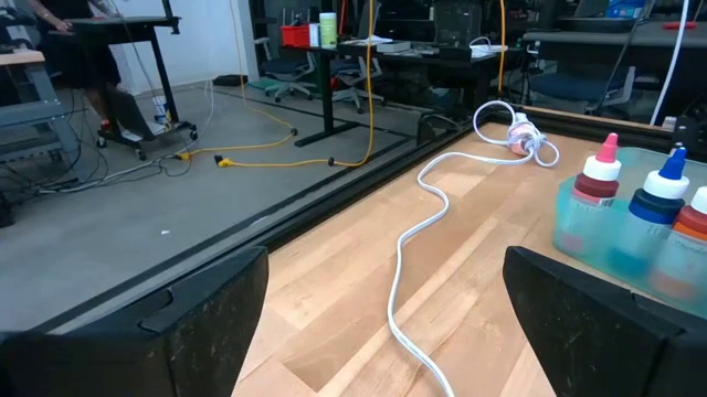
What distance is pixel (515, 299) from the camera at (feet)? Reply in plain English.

The distance from the camera to pixel (515, 299) is 0.3 feet.

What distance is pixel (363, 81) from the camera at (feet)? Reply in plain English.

The distance from the camera to pixel (363, 81) is 12.0 feet.

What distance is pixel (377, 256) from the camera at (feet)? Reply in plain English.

The distance from the camera to pixel (377, 256) is 1.2 feet.

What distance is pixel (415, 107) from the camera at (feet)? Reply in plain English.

The distance from the camera to pixel (415, 107) is 12.1 feet.

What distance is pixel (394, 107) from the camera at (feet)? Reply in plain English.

The distance from the camera to pixel (394, 107) is 12.5 feet.

